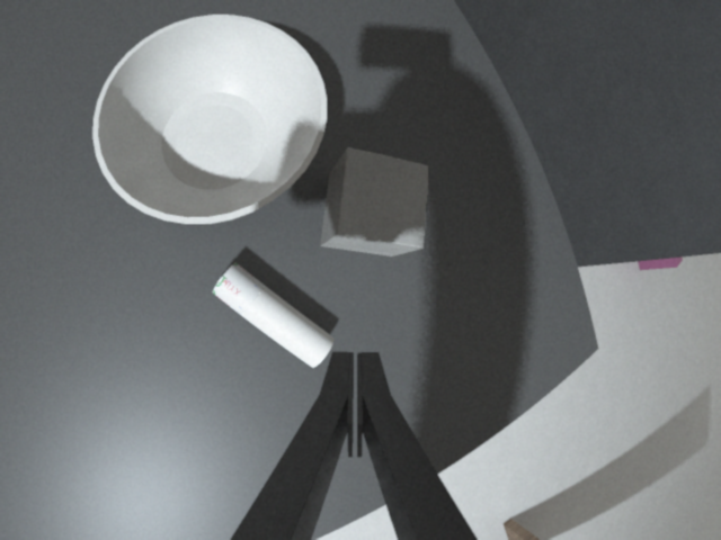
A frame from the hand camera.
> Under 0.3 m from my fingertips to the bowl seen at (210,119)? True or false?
true
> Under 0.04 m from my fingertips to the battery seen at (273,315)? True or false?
false
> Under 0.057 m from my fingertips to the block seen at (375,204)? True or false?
false
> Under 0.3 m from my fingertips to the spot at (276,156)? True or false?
true
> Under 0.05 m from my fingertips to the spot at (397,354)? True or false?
false
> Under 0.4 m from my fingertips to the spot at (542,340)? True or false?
true
